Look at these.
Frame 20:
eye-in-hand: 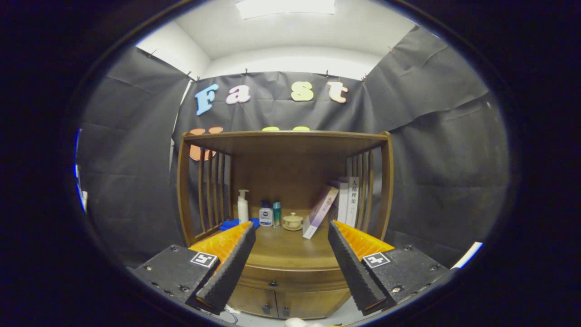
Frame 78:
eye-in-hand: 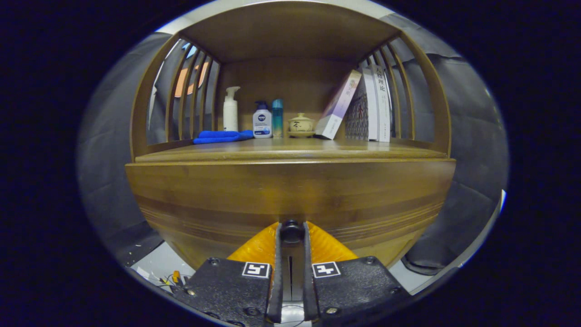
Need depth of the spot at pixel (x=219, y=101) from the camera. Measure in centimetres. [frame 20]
About 102 cm.
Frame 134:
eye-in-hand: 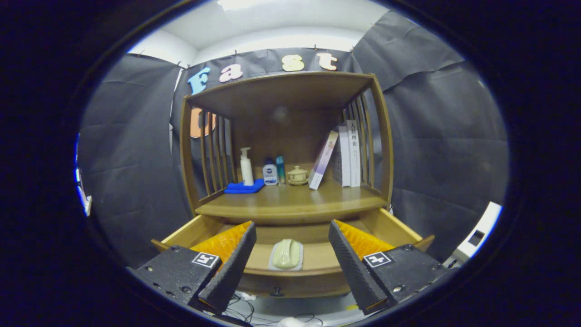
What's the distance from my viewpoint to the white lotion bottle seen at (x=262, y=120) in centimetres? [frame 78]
I'd say 43 cm.
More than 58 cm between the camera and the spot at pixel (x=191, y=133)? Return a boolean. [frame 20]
False
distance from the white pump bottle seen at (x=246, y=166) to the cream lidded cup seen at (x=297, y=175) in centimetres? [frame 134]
roughly 22 cm
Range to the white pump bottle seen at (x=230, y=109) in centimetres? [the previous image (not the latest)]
Its depth is about 38 cm.
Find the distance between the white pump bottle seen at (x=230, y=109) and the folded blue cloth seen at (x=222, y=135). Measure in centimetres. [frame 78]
Roughly 12 cm.
